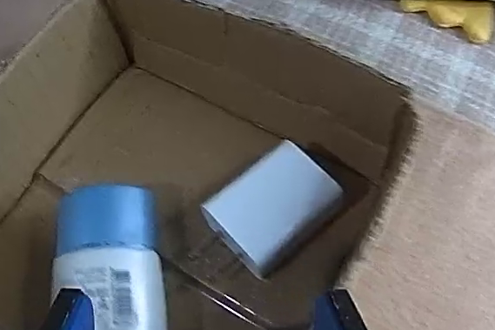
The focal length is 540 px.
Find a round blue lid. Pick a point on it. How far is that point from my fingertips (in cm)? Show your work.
Where the fingertips would meet: at (206, 311), depth ≈ 12.9 cm
Round blue lid: at (100, 213), depth ≈ 21.7 cm
Ahead = object depth - fingertip depth = 21.7 - 12.9 = 8.8 cm
Right of the fingertips ≈ -4.3 cm
Down from the fingertips ≈ -1.6 cm
Distance = √(ahead² + right² + down²) = √(8.8² + (-4.3)² + (-1.6)²) = 9.9 cm
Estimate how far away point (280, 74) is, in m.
0.23
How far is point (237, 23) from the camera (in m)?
0.22
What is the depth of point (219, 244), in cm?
23.1
